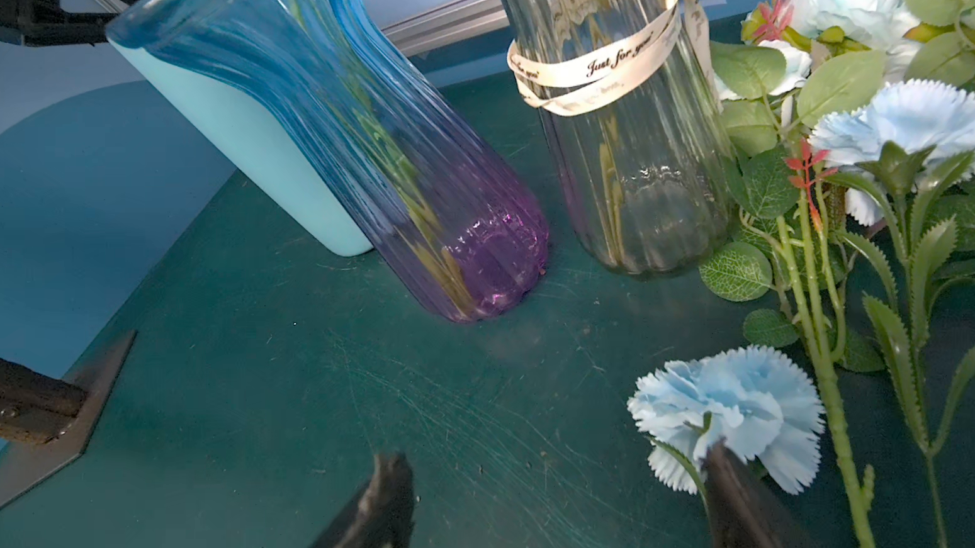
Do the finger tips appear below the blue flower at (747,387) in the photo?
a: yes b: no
a: yes

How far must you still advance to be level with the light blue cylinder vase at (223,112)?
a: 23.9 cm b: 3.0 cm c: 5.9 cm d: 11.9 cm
a: 23.9 cm

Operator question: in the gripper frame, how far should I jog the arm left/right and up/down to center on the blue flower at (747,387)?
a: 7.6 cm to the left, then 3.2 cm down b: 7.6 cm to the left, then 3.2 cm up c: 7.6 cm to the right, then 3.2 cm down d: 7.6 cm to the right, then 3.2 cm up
c: 7.6 cm to the right, then 3.2 cm down

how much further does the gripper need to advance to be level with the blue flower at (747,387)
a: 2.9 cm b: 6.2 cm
b: 6.2 cm

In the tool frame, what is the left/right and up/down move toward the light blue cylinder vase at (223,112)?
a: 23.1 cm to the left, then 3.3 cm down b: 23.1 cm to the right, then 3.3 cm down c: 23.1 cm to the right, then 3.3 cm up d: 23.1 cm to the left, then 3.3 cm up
d: 23.1 cm to the left, then 3.3 cm up

